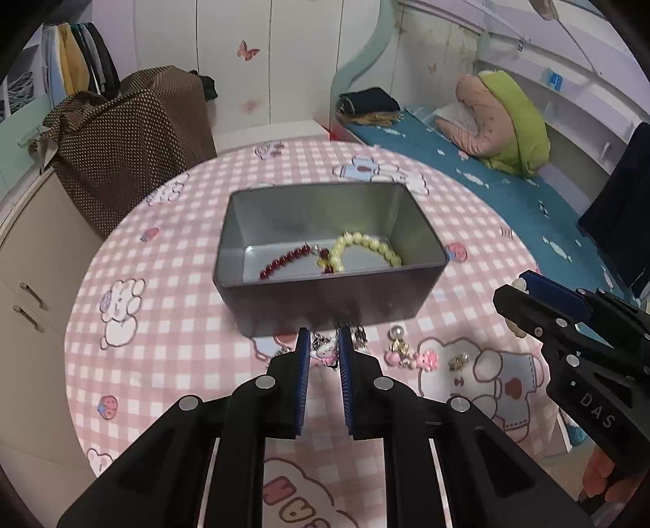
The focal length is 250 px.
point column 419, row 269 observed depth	0.142 metres
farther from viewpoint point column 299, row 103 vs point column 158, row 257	point column 299, row 103
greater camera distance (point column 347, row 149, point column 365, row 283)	point column 347, row 149
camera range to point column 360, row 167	0.347 metres
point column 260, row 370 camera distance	0.166 metres
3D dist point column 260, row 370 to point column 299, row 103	1.568 metres
